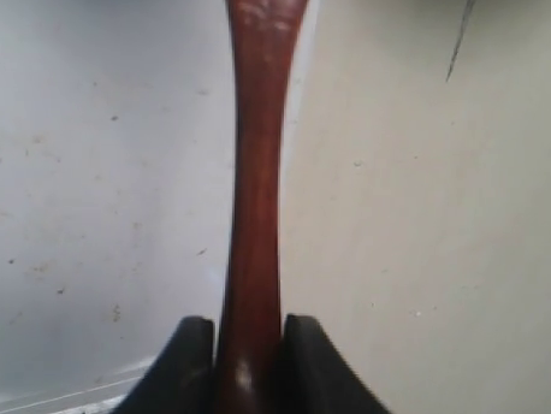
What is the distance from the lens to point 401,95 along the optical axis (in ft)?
0.911

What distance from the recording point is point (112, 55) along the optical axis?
0.684 feet

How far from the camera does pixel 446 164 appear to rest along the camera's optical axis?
32.4 centimetres

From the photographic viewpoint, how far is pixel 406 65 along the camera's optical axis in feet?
0.877

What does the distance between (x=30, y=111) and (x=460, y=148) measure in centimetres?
21.5

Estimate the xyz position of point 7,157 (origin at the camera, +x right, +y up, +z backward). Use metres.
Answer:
(-0.099, 0.018, -0.217)

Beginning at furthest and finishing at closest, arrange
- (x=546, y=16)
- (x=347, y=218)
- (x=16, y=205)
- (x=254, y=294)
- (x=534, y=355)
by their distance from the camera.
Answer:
(x=534, y=355) → (x=347, y=218) → (x=546, y=16) → (x=16, y=205) → (x=254, y=294)

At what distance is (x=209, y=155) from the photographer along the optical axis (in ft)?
0.833

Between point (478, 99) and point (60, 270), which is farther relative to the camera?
point (478, 99)

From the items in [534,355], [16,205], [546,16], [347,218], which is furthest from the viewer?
[534,355]

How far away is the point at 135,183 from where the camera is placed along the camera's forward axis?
24.8 cm

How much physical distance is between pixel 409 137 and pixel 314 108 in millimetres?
62

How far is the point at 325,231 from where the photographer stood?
321 millimetres

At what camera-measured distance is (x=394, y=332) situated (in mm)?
423

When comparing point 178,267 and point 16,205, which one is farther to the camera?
point 178,267

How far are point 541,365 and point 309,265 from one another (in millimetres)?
352

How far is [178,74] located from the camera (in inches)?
8.79

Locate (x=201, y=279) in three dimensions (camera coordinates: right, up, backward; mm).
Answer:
(-38, -37, -303)

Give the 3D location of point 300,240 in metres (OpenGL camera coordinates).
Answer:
(0.013, -0.018, -0.317)

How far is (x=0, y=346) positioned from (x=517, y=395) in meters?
0.504

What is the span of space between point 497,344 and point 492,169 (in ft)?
0.721

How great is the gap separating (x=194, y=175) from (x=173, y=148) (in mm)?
18
